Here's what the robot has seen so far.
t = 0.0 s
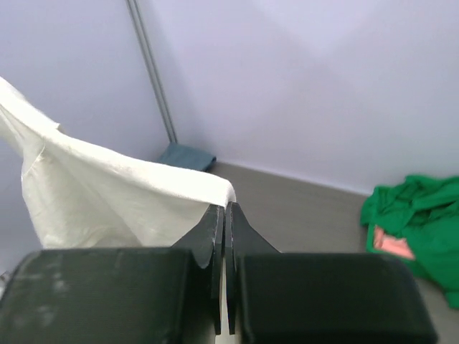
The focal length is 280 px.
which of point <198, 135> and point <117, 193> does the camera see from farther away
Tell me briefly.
Point <198, 135> is farther.

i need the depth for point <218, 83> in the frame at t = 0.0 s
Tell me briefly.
Looks like 94.1 centimeters.

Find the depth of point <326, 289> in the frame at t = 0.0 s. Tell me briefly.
It's 3.2 centimeters away.

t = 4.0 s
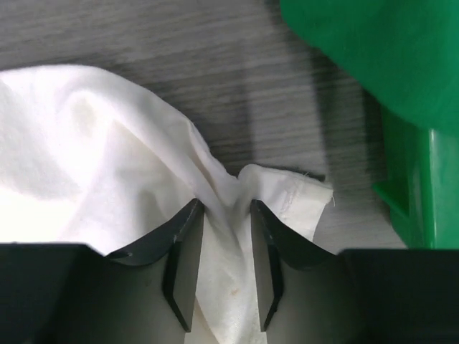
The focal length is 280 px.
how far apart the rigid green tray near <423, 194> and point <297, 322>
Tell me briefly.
Around 5.9 centimeters, point to point.

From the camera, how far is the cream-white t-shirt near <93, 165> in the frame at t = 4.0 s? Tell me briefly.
Estimated at 14.1 centimeters.

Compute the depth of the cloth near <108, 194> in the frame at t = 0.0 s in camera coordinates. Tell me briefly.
Its depth is about 16.4 centimeters.

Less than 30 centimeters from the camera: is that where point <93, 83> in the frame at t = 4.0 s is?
Yes.

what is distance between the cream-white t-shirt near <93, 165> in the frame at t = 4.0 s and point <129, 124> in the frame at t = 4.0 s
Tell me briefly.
~3.1 centimeters

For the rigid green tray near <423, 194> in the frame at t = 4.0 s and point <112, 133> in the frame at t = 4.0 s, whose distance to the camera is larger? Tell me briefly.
Point <112, 133> in the frame at t = 4.0 s is further away.

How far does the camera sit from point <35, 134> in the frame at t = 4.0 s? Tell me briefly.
Looks like 14.1 centimeters.

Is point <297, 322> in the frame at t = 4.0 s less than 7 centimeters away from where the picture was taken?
Yes.

